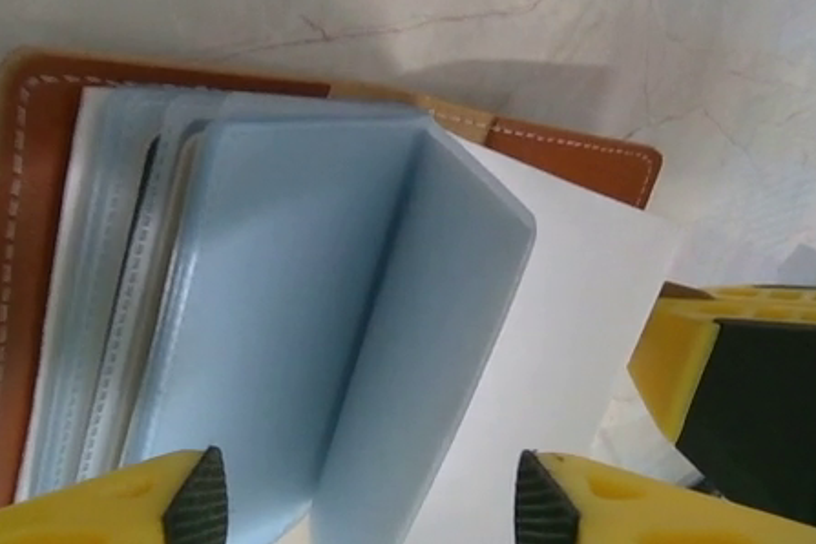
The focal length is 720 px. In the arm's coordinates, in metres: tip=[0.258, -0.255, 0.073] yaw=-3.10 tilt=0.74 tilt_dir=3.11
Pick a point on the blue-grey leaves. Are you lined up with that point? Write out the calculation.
Blue-grey leaves: pixel (276, 325)
Spot straight below the gripper: (212, 349)
Gap right in the picture ≈ 0.013 m
Gap up in the picture ≈ -0.003 m
Picture right, in the arm's axes = (cos(yaw), sin(yaw)) = (cos(-3.10), sin(-3.10)) = (-0.999, -0.042)
Picture up, in the arm's axes = (-sin(yaw), cos(yaw)) = (0.042, -0.999)
Move = gap right × picture right + gap up × picture up = 0.013 × (-0.999, -0.042) + (-0.003) × (0.042, -0.999) = (-0.013, 0.002) m
Goal = tip + move = (0.258, -0.255) + (-0.013, 0.002) = (0.245, -0.253) m
Distance to move = √((-0.013)² + 0.002²) = 0.013 m
Lined up (within 0.02 m)? 0.013 < 0.02, so yes
